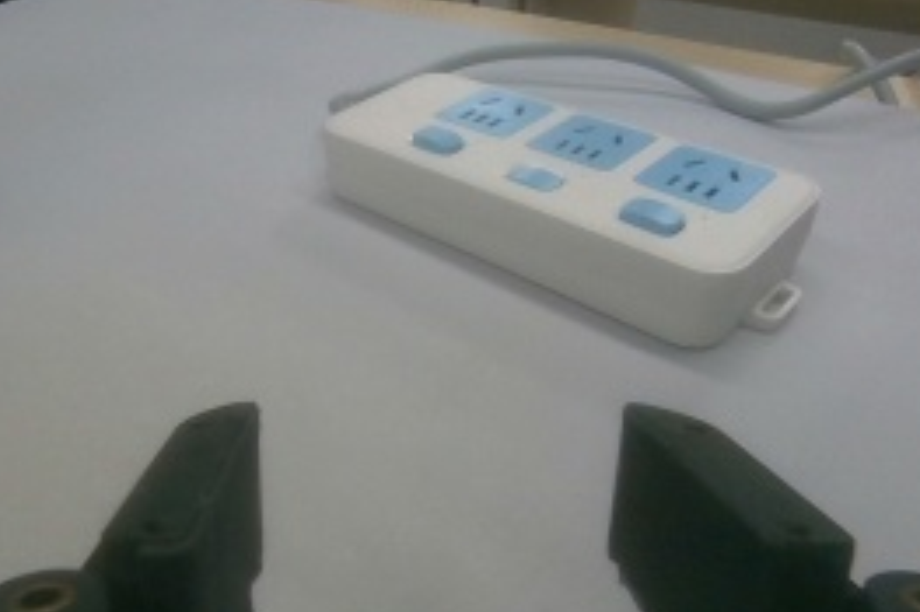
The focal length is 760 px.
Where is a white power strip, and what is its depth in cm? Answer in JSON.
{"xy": [641, 222], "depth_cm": 22.2}
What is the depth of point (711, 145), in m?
0.320
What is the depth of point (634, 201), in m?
0.229
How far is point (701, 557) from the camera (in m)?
0.080
